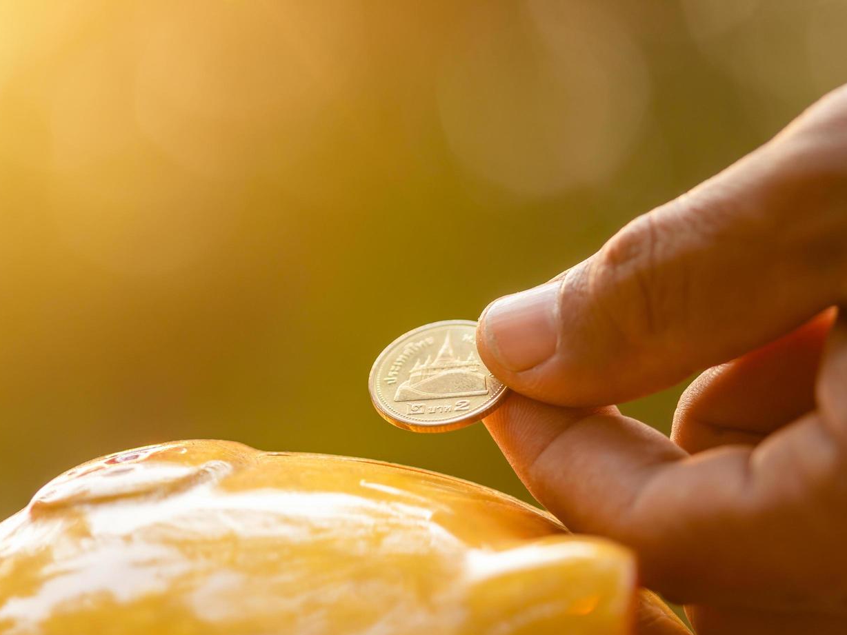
**how far behind the point at (383, 575), depth-wise, is the coin at (434, 379) in millimeters?**
56 millimetres

**For this image, determine the depth of the point at (292, 494). Give it in millimeters.**
152 millimetres

**distance from camera to the point at (748, 204) in millimeters?**
150 millimetres

